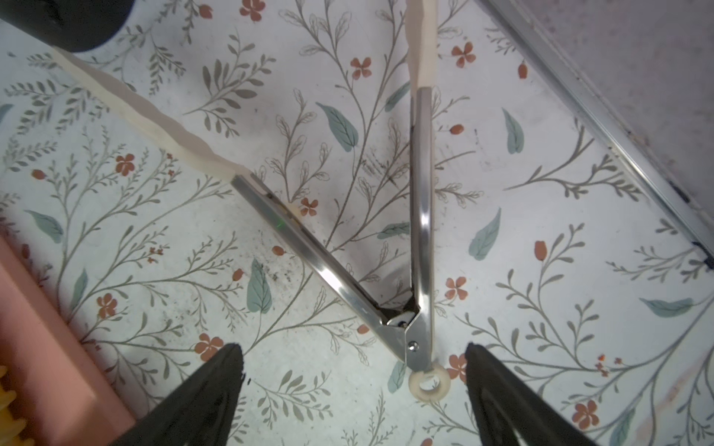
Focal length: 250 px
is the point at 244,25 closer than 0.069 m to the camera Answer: no
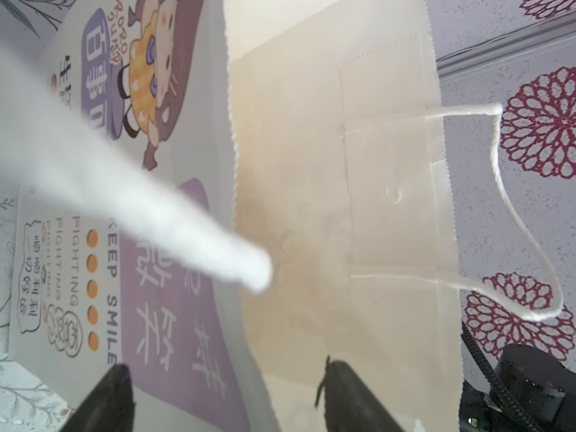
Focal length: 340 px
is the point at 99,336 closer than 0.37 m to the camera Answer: yes
